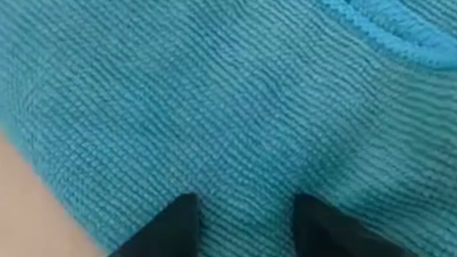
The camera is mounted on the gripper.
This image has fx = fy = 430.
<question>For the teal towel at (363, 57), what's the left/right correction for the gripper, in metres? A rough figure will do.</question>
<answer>right 0.03</answer>
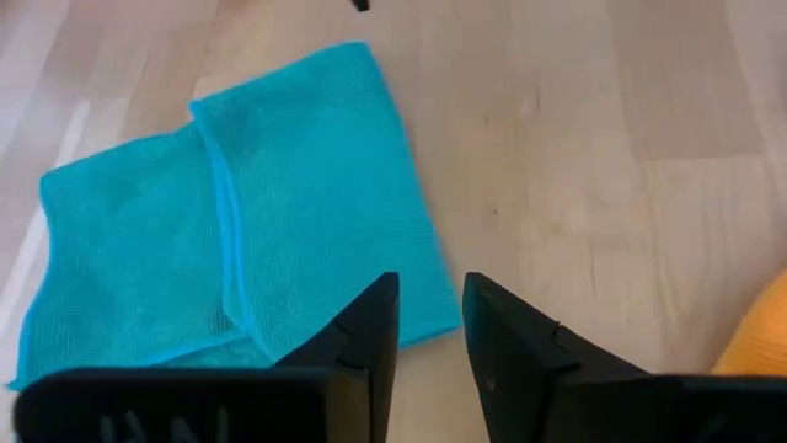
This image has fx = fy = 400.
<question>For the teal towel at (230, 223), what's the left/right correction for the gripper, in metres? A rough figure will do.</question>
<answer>left 0.09</answer>
